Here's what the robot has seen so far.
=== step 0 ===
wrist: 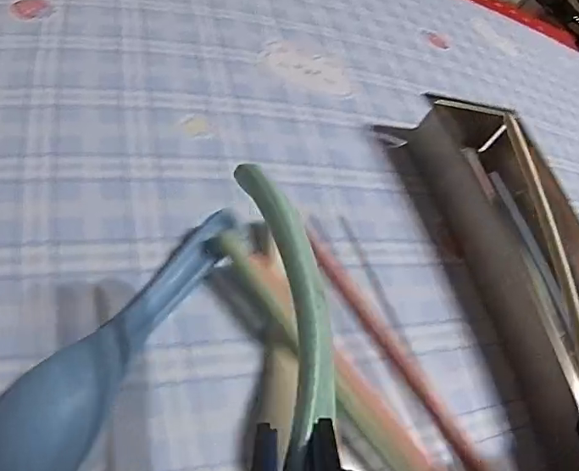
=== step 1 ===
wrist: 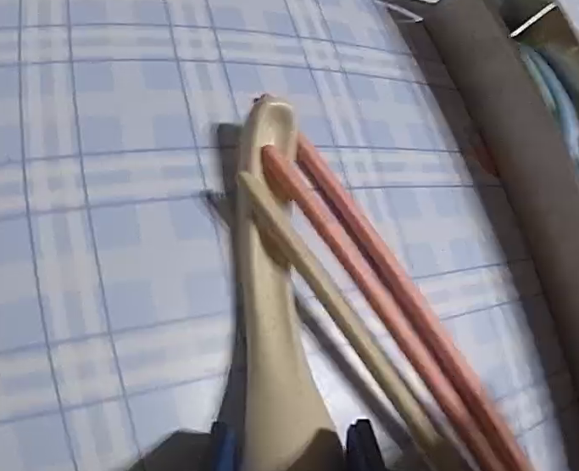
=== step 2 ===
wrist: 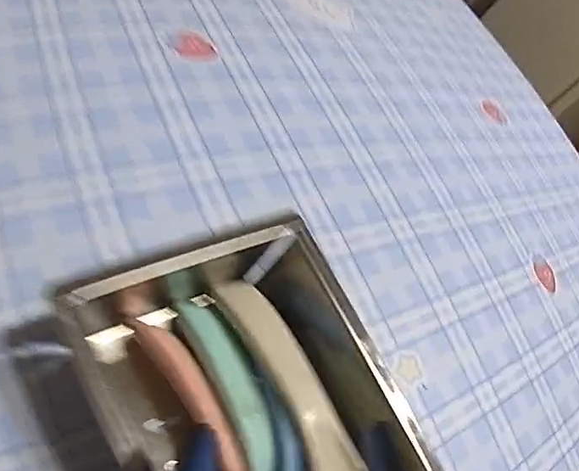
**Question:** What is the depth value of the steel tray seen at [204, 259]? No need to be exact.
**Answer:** Roughly 17 cm from the viewpoint.

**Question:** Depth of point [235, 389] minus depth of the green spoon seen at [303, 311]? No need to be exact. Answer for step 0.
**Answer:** by 7 cm

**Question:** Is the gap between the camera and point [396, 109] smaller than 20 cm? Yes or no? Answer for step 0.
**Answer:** no

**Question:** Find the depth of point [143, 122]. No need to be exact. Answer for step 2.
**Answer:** Approximately 24 cm.

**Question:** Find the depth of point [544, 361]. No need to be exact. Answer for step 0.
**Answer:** Point [544, 361] sits about 25 cm away.

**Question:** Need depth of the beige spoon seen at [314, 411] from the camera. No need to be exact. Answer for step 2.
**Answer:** About 17 cm.

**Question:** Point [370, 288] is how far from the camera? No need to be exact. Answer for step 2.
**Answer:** It's roughly 25 cm from the lens.

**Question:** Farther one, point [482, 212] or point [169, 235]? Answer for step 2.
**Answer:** Point [482, 212], by depth.

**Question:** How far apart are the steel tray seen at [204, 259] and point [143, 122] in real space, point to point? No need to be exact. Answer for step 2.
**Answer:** They're about 10 cm apart.

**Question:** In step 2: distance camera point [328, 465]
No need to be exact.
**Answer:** Roughly 16 cm.

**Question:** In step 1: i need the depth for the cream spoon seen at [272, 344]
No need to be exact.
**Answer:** It's roughly 13 cm from the lens.

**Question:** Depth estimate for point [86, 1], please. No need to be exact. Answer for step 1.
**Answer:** Approximately 16 cm.

